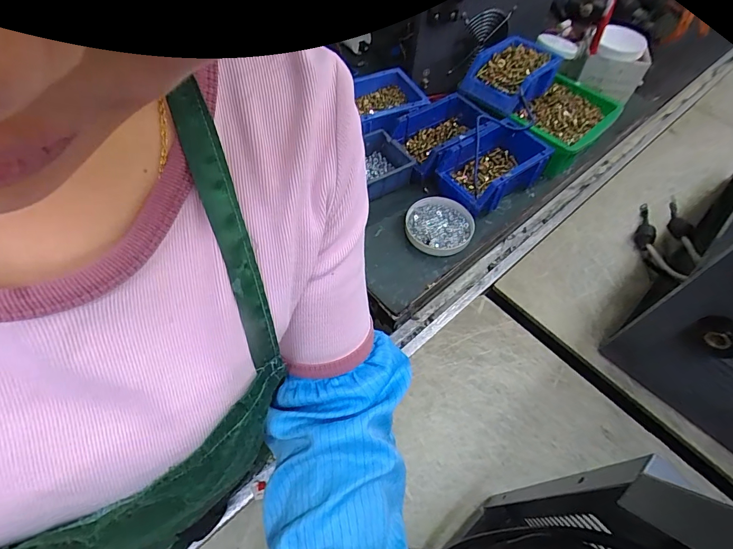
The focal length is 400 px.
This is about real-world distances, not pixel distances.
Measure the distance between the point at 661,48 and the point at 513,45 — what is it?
1.543ft

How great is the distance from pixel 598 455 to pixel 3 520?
0.536 metres

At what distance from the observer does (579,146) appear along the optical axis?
631 millimetres

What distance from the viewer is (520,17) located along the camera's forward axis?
71.9cm

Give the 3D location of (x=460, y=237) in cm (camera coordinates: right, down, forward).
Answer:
(14.3, -5.7, 60.6)

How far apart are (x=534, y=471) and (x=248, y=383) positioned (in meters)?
0.384

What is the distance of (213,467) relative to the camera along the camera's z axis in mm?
228

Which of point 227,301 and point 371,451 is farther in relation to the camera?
point 371,451

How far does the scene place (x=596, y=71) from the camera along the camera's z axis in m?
0.706

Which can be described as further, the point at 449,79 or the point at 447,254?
the point at 449,79

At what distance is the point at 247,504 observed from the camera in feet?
1.404

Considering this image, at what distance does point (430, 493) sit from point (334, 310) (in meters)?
0.300

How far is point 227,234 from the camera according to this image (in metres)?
0.189

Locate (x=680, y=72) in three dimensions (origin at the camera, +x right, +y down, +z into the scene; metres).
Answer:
(0.701, -0.451, 0.886)

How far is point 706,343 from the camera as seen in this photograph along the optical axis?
16.21 inches

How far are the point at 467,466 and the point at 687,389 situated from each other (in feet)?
0.939

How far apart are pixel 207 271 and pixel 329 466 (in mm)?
158

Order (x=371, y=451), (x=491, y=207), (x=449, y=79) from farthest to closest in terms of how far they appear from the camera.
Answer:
(x=449, y=79) > (x=491, y=207) > (x=371, y=451)

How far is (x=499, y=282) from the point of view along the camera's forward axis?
59.9cm

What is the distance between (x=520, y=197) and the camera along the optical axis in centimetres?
66.3

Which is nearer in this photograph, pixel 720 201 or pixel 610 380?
pixel 610 380

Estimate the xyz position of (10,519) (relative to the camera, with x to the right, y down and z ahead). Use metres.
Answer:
(-0.158, 0.109, 0.177)

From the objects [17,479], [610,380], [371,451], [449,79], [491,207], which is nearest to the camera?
[17,479]
